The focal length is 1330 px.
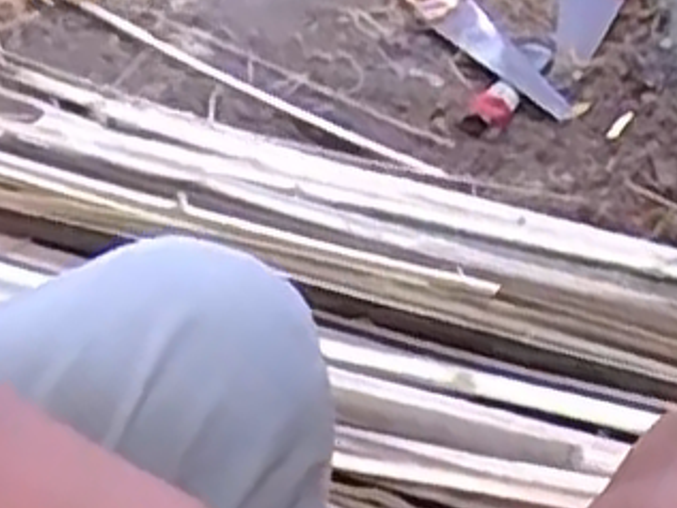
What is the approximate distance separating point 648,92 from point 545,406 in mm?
700

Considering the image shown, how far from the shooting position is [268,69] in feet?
5.908

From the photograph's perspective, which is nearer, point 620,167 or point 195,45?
point 620,167

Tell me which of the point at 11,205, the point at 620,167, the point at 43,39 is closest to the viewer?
the point at 11,205

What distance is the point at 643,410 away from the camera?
115.2cm

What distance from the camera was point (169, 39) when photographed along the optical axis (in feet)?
5.958

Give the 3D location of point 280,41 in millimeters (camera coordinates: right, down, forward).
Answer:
(-82, -303, 1911)

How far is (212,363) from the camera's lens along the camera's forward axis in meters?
0.438

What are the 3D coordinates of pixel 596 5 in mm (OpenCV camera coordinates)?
(412, -397, 2097)

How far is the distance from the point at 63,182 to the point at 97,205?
0.196ft

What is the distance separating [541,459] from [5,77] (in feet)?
2.717

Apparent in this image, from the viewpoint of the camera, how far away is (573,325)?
1.243 metres

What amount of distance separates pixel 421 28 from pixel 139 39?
0.439 metres

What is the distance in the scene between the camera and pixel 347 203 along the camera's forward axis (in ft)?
4.557

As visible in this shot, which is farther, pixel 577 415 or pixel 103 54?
pixel 103 54

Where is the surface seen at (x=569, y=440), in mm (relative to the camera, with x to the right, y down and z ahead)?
(200, 162, 1147)

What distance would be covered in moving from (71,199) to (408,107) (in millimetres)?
550

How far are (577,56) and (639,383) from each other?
0.833 m

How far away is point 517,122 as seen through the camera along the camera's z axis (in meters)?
1.691

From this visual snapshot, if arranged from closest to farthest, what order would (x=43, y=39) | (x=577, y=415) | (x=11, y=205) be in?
1. (x=577, y=415)
2. (x=11, y=205)
3. (x=43, y=39)

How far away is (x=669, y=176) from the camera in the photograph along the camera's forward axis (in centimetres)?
151.6

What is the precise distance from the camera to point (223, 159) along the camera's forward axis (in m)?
1.466

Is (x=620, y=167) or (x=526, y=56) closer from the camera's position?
(x=620, y=167)
